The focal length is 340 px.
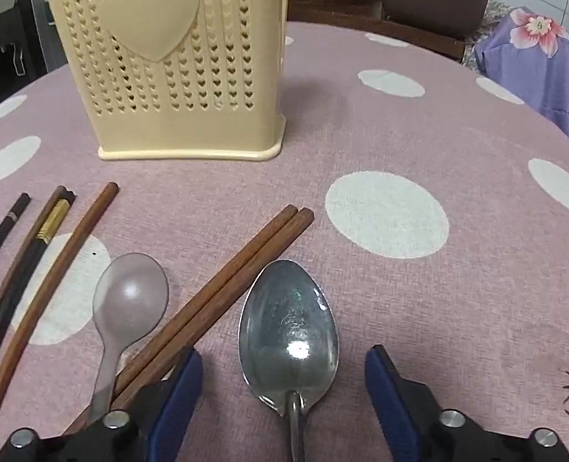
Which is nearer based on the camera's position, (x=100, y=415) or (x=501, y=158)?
(x=100, y=415)

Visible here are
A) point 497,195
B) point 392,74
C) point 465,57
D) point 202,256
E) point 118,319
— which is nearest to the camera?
point 118,319

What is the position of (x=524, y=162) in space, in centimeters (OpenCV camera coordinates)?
(20.2, -6.3, 23.5)

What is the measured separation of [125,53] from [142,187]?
3.28 inches

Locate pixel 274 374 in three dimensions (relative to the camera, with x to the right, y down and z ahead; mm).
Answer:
(-4, 51, 113)

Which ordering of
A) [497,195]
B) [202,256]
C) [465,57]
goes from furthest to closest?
[465,57] > [497,195] > [202,256]

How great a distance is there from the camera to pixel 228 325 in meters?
0.136

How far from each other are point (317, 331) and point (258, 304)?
2.4 centimetres

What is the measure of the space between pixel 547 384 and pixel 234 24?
0.756 ft

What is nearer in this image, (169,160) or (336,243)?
(336,243)

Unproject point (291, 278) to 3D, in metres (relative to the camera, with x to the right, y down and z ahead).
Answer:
(0.003, 0.018, 0.130)

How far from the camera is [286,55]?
14.33 inches

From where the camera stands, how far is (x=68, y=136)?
0.824 feet

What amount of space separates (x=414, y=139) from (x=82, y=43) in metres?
0.235

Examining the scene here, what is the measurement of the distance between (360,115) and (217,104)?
0.410ft

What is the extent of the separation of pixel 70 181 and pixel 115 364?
151 millimetres

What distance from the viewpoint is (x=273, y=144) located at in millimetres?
215

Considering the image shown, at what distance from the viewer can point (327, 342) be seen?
118mm

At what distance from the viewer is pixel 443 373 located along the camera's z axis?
12.0cm

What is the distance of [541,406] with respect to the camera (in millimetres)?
105

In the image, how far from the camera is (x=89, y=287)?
147 millimetres

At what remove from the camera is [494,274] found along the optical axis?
0.155 meters

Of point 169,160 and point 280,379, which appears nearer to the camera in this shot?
point 280,379
